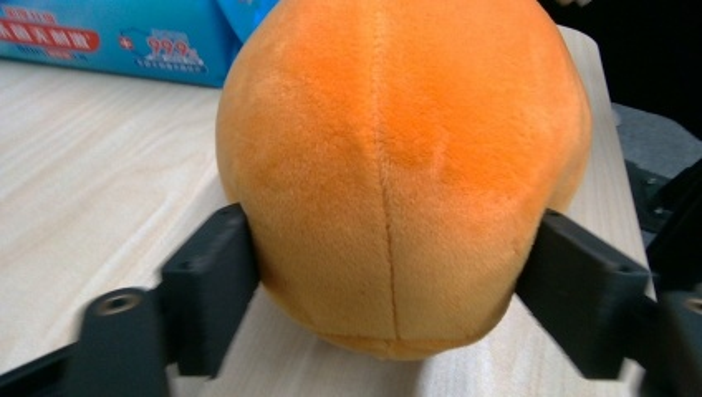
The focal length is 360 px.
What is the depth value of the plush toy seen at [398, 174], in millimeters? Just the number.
64
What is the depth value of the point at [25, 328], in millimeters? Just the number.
125
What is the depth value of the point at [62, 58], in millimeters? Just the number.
205
